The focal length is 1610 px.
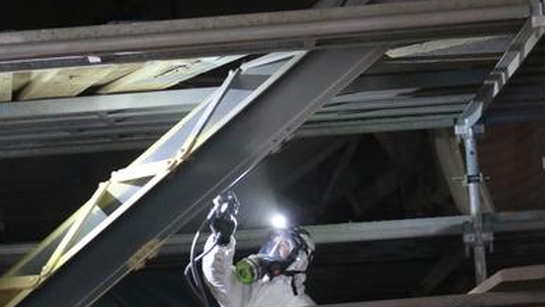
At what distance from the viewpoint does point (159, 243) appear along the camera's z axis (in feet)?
22.8

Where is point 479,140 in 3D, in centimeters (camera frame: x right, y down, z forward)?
(113, -7, 884)

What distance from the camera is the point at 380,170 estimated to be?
11.0m

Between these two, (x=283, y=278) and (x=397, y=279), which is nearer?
(x=283, y=278)

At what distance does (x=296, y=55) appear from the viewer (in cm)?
667

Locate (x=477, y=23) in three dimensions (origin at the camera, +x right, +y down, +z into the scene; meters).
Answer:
(0.78, -0.50, 6.20)

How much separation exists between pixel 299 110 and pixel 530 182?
2725 millimetres

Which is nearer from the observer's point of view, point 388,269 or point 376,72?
point 376,72

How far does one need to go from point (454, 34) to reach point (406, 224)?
6.78ft

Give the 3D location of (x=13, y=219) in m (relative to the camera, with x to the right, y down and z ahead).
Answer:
(-1.76, 0.45, 10.88)

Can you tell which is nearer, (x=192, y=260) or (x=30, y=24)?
(x=192, y=260)

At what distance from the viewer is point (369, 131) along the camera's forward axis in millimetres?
8497

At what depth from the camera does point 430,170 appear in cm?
1066

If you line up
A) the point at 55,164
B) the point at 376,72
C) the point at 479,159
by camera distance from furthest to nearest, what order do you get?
the point at 55,164
the point at 479,159
the point at 376,72

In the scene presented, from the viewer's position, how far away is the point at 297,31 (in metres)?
6.11

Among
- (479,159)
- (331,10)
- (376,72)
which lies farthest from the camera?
(479,159)

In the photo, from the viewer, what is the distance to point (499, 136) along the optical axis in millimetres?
9139

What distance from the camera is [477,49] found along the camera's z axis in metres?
6.91

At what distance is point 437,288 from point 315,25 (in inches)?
192

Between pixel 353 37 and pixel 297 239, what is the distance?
1.96 metres

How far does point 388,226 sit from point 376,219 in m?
2.99

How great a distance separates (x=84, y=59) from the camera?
6311mm

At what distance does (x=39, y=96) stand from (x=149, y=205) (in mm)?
764
